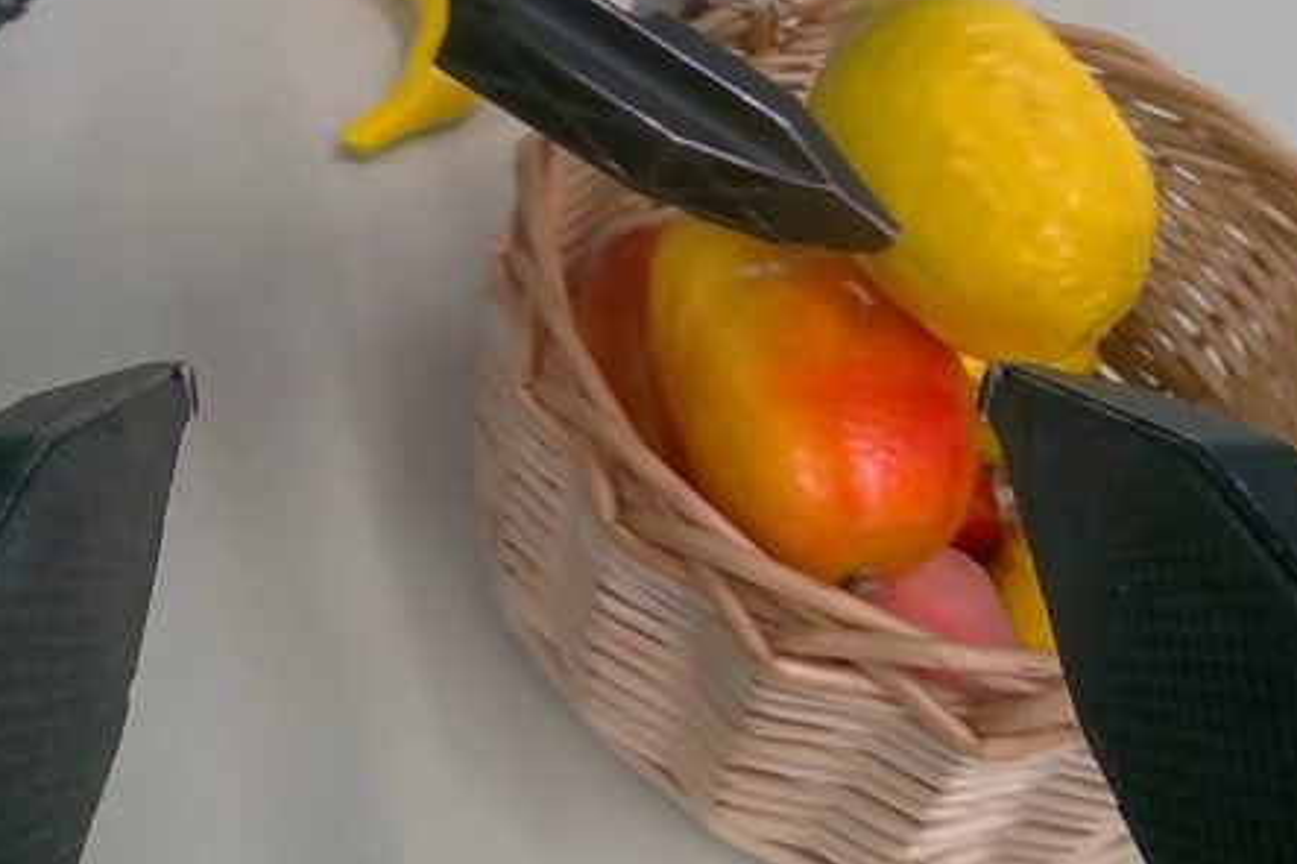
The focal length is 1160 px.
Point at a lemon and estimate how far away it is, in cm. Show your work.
Position in the image: (1017, 180)
Edges: (891, 210), (1126, 129)
Span in pixels = √((1126 − 891)² + (210 − 129)²) = 249 px
Physical span ≈ 4.2 cm
Depth = focal length × physical span ÷ span in pixels = 1160 × 4.2 ÷ 249 = 19.6 cm
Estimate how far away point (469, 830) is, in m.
0.247
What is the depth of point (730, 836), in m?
0.240
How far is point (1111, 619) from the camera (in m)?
0.082
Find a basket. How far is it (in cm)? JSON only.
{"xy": [756, 686], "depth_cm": 19.5}
